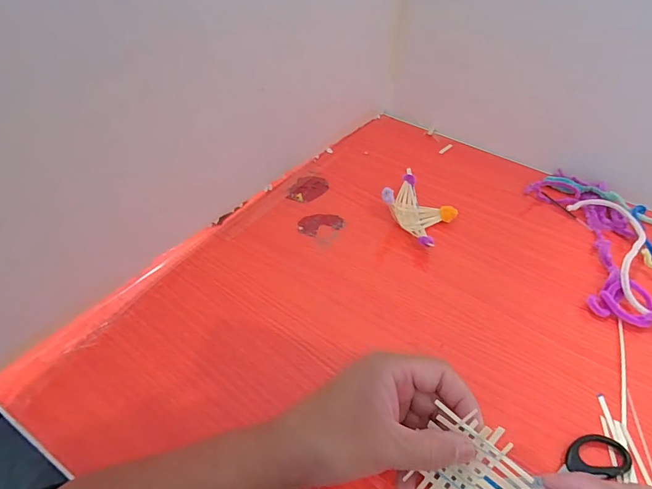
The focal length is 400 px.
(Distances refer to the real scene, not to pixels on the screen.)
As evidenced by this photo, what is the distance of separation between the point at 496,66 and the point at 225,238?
479 millimetres

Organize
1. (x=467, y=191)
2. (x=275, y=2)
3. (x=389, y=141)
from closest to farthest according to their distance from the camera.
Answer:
(x=275, y=2) < (x=467, y=191) < (x=389, y=141)

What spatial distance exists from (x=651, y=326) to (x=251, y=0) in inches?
22.06

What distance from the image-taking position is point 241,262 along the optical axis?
0.45 meters

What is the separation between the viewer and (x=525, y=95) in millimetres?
578

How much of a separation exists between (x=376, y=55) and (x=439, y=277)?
35.9 centimetres

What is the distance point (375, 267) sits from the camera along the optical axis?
0.43m

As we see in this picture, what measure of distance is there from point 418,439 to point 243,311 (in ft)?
0.75

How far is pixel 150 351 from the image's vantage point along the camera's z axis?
1.224 feet

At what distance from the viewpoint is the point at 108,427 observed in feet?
1.06

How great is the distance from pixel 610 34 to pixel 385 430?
592 millimetres

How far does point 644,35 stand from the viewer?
0.47m

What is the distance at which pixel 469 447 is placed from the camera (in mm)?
228

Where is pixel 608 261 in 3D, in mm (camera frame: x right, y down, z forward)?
(325, 19, 425)

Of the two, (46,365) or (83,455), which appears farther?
(46,365)

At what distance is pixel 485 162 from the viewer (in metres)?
0.57

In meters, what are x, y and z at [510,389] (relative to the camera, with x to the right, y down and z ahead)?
(0.163, 0.128, 0.335)

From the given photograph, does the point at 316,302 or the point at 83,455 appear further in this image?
the point at 316,302

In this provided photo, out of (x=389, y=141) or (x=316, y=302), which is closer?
(x=316, y=302)

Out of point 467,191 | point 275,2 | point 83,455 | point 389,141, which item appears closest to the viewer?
point 83,455

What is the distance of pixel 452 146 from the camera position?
0.60m

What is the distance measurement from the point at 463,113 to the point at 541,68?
125 millimetres

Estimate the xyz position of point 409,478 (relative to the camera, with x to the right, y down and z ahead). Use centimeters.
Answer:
(5.4, 14.9, 24.8)
